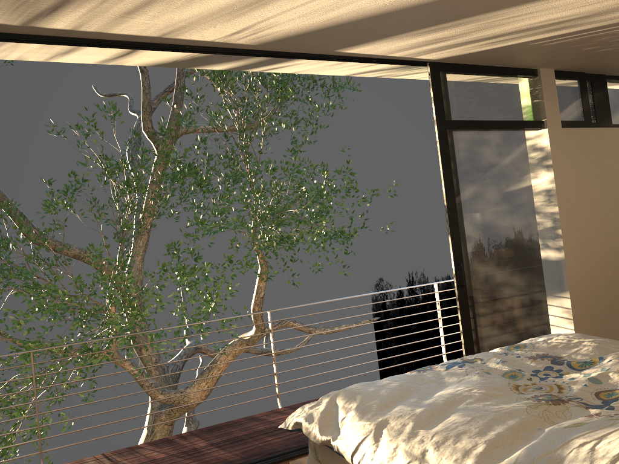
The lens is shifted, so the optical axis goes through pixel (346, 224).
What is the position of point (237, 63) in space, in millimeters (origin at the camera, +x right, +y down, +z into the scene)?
(-763, -1124, 3743)

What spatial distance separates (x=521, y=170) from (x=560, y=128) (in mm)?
558

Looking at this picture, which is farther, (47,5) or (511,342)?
(511,342)

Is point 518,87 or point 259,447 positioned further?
point 518,87

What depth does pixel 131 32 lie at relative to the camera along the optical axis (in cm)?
280

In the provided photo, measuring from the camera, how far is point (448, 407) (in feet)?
6.40

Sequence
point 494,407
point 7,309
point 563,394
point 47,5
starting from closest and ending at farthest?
point 494,407, point 563,394, point 47,5, point 7,309

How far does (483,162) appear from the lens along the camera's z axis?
405 cm

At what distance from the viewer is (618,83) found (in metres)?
4.93

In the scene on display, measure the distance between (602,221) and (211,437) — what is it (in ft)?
11.7

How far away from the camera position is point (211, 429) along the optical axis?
387 cm

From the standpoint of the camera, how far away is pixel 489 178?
4059 mm

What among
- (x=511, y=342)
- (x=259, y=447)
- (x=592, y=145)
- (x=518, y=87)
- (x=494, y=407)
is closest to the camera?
(x=494, y=407)

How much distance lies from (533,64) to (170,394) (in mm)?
8764

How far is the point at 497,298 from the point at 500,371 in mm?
1679

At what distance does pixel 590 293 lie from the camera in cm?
440

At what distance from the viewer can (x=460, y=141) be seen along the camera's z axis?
3.97 m

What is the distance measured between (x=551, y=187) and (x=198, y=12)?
3077 millimetres

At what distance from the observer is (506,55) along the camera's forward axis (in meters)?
3.80

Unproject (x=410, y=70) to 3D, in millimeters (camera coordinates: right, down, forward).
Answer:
(510, -1225, 4259)

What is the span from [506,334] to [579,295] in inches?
32.0

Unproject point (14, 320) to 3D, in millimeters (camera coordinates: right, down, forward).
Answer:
(-3458, 1003, 5552)

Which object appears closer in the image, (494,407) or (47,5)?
(494,407)
